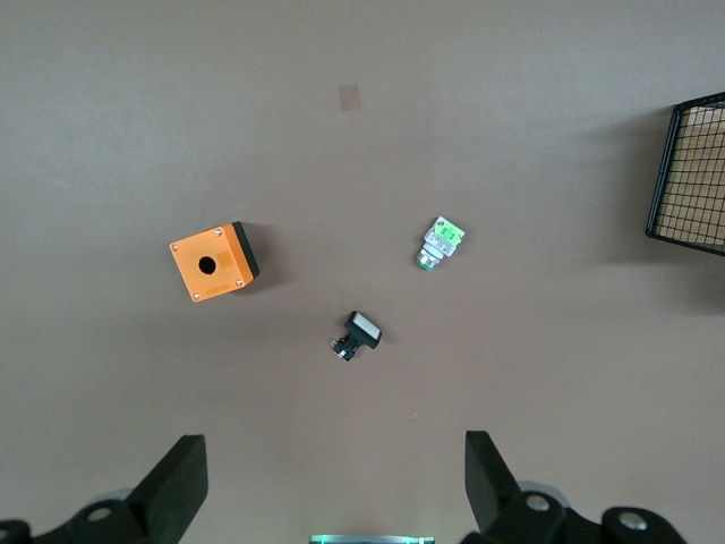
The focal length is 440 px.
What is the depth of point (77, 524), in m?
0.10
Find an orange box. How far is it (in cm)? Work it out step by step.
Position in the image: (215, 260)
Edge pixels: (182, 274), (251, 248)
Span in pixels = √((251 − 182)² + (274 − 248)²) = 74 px
True span ≈ 8.9 cm
Distance = focal length × true span / span in pixels = 440 × 8.9 / 74 = 52.9 cm
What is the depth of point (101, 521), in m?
0.10
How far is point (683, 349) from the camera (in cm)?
57.8
